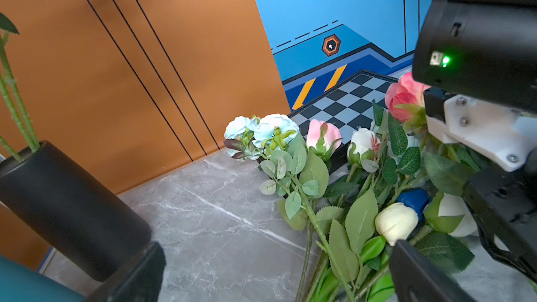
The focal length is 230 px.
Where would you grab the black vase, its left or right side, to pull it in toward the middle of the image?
Right
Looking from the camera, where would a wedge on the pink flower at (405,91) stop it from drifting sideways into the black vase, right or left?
Left
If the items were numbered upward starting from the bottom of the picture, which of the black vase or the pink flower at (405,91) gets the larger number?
The pink flower
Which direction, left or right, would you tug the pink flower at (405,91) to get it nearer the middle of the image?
Left
